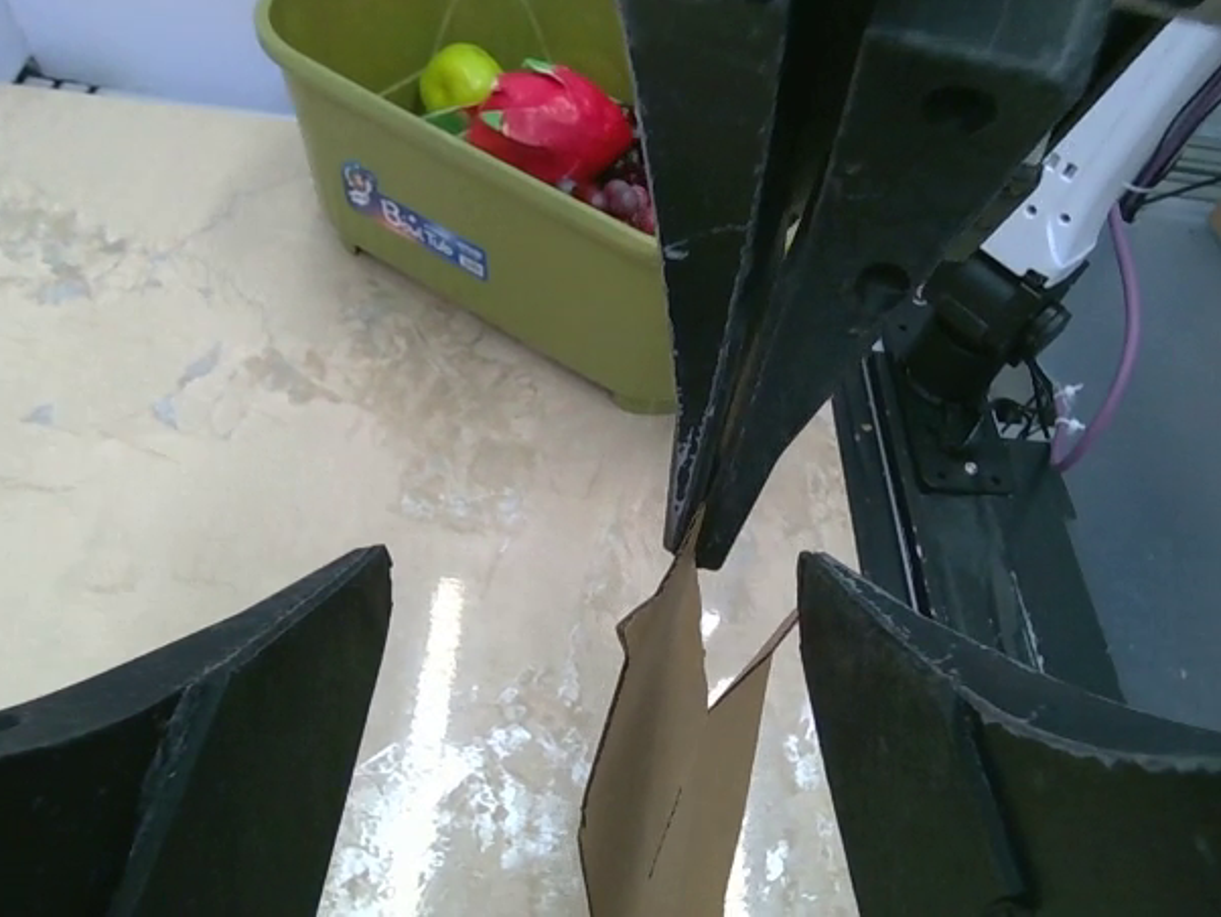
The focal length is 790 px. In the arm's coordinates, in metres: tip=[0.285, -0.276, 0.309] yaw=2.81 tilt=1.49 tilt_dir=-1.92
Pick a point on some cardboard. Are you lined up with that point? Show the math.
Cardboard: pixel (635, 806)
Spot straight below the gripper: (541, 851)
Offset right in the image ≈ 0.013 m
Offset up in the image ≈ -0.032 m, after correcting for the viewing angle (in raw pixels, the point is above the landing spot)
Image right, in the arm's axes = (cos(yaw), sin(yaw)) = (cos(2.81), sin(2.81)) = (-0.946, 0.326)
Image up, in the arm's axes = (-sin(yaw), cos(yaw)) = (-0.326, -0.946)
Move = offset right × image right + offset up × image up = 0.013 × (-0.946, 0.326) + (-0.032) × (-0.326, -0.946) = (-0.002, 0.035) m
Target = tip + move = (0.285, -0.276) + (-0.002, 0.035) = (0.283, -0.241) m
Distance to move = √((-0.002)² + 0.035²) = 0.035 m
Lined up (within 0.02 m)? 0.035 ≥ 0.02, so no
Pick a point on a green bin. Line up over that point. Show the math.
Green bin: pixel (554, 272)
Spot straight below the gripper: (541, 851)
Offset right in the image ≈ -0.013 m
Offset up in the image ≈ 0.293 m
Image right, in the arm's axes = (cos(yaw), sin(yaw)) = (cos(2.81), sin(2.81)) = (-0.946, 0.326)
Image up, in the arm's axes = (-sin(yaw), cos(yaw)) = (-0.326, -0.946)
Move = offset right × image right + offset up × image up = -0.013 × (-0.946, 0.326) + 0.293 × (-0.326, -0.946) = (-0.083, -0.281) m
Target = tip + move = (0.285, -0.276) + (-0.083, -0.281) = (0.202, -0.557) m
Distance to move = √((-0.083)² + (-0.281)²) = 0.293 m
Already lined up (within 0.02 m)? 0.293 ≥ 0.02, so no
